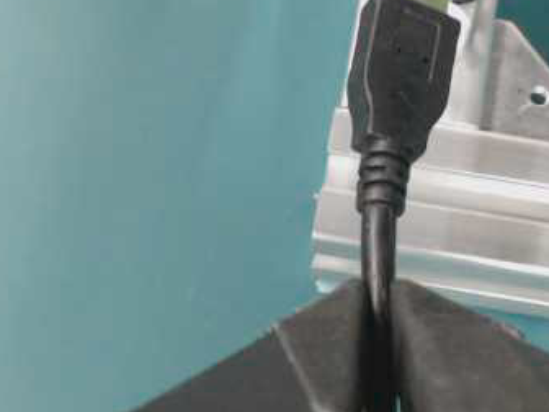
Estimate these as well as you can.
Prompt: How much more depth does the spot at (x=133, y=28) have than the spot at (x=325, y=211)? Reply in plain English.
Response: Around 5.2 cm deeper.

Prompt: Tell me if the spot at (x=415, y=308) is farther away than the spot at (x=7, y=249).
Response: no

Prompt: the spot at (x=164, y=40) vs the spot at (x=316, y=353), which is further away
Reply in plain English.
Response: The spot at (x=164, y=40), I'd say.

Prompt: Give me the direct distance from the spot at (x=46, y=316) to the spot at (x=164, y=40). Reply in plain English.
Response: Just about 7.5 cm.

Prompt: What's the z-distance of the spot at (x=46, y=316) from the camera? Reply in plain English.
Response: It's about 24.2 cm away.

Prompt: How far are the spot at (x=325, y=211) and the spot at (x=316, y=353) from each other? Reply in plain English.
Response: That's roughly 10.1 cm.

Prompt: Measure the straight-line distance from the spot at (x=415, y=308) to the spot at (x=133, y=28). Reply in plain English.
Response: Somewhere around 15.5 cm.

